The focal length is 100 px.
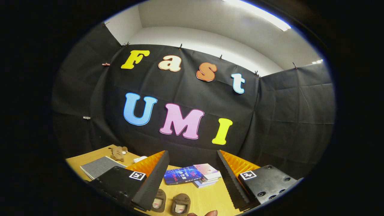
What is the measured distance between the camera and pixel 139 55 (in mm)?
911

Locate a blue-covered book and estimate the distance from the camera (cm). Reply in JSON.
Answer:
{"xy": [183, 175], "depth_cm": 56.6}

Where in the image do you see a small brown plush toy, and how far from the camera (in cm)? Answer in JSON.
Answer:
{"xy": [118, 153], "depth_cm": 57.7}

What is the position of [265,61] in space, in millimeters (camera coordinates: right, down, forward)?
(2078, -1700, 1933)

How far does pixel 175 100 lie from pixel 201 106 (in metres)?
0.263

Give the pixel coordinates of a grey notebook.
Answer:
[99,166]

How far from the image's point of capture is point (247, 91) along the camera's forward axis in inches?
43.37

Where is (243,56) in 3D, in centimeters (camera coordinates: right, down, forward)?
(116.3, -150.5, 174.8)

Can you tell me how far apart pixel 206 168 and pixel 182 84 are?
939mm

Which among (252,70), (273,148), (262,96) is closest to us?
(273,148)

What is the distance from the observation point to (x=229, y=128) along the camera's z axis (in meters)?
1.015

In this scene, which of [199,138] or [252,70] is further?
[252,70]

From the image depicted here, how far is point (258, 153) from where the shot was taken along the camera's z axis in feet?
2.723

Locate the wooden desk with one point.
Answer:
[210, 199]

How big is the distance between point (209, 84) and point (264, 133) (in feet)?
2.920

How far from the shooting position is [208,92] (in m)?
1.009

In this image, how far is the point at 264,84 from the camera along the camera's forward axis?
106.2cm

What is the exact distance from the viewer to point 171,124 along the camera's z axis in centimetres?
89.3

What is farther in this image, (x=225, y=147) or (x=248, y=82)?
(x=248, y=82)

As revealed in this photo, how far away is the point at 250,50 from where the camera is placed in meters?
1.866

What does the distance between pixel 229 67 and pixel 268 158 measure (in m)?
1.329
